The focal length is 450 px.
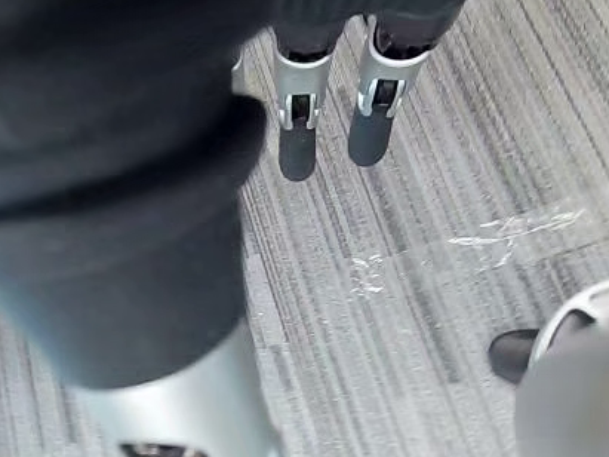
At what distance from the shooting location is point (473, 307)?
1.718 feet

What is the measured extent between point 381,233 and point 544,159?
7.29 inches

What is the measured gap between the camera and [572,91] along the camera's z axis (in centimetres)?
53.5

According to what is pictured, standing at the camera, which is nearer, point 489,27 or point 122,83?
point 122,83

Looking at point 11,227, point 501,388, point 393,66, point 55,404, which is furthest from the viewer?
point 55,404

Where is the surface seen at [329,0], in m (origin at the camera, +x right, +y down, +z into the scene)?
(0.004, -0.040, 0.085)

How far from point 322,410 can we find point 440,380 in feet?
0.476

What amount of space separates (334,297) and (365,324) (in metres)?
0.050

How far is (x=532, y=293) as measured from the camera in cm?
51.0

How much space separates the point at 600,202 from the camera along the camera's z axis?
50.9 centimetres

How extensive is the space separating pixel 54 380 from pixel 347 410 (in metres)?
0.504

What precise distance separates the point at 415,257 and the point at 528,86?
0.729ft

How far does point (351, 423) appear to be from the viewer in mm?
540

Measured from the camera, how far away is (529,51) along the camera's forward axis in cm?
55.6

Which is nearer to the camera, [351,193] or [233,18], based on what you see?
[233,18]

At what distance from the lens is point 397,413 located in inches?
20.75

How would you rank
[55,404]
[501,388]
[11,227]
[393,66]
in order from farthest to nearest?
[55,404]
[501,388]
[393,66]
[11,227]

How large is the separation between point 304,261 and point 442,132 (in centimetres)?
22.5

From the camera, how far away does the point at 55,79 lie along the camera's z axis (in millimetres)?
36

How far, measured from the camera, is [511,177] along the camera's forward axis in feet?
1.764

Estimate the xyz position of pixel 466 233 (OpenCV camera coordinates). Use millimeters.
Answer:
(180, 7, 540)

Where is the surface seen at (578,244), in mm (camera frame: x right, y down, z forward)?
(280, 18, 506)

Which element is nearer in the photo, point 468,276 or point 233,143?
point 233,143
